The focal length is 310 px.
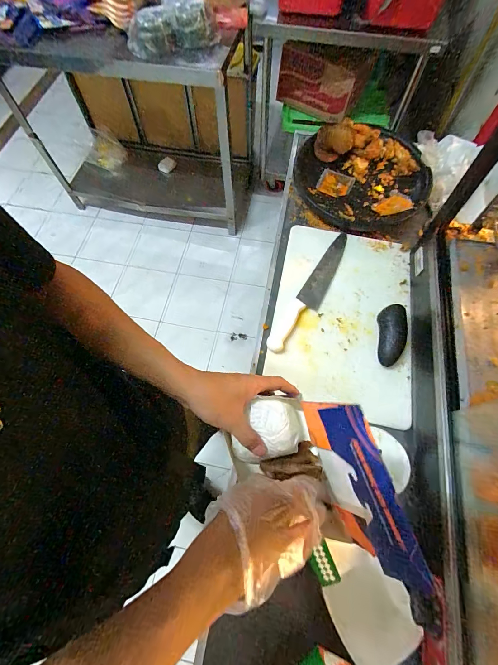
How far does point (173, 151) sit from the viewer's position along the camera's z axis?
176.5cm

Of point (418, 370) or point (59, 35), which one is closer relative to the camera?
point (418, 370)

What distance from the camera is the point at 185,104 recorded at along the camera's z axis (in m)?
1.599

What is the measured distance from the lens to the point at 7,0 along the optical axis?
106.9 centimetres

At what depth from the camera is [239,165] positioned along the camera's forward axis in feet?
6.471

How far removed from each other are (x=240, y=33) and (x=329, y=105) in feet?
1.530

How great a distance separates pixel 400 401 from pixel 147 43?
49.63 inches

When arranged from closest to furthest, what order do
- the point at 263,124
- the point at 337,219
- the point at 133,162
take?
the point at 337,219, the point at 263,124, the point at 133,162

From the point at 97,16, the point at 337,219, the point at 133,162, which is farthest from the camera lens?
the point at 133,162

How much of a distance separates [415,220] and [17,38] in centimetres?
148.8

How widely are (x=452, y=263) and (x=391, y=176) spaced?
366mm

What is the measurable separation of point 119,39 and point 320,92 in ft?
2.732

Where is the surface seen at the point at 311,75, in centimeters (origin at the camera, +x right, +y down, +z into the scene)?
(27.5, -112.7, 133.1)

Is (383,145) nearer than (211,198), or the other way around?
(383,145)

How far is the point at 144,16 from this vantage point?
3.007ft

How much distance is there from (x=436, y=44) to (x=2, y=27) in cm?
142.8

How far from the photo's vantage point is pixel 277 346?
2.104 ft

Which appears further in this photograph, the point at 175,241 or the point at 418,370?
the point at 175,241

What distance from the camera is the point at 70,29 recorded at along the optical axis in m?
0.997

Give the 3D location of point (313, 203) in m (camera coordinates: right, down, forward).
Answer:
(0.170, -0.341, 0.810)

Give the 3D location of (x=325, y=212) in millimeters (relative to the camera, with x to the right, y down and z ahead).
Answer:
(199, -314, 802)

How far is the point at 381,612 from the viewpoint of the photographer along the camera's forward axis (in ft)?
1.761

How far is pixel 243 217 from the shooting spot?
1730 mm
